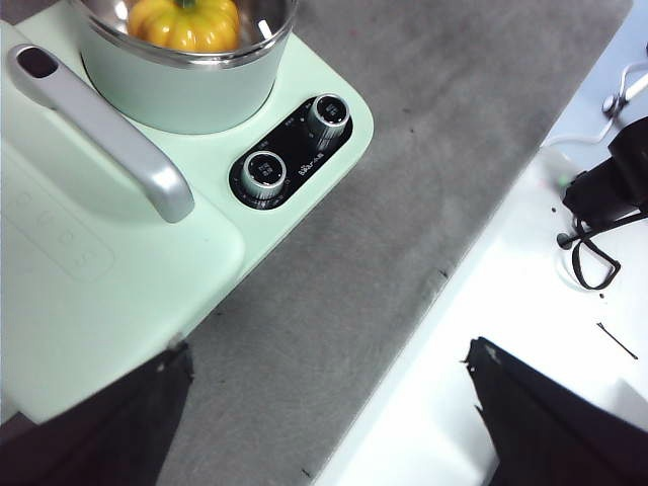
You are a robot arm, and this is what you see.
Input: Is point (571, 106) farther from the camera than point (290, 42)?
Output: yes
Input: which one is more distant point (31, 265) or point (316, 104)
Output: point (316, 104)
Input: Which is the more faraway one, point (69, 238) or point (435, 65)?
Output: point (435, 65)
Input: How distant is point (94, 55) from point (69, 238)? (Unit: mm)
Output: 128
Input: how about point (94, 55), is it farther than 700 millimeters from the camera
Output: no
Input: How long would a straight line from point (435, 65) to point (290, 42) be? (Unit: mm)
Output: 201
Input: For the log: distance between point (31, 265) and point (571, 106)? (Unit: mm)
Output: 611
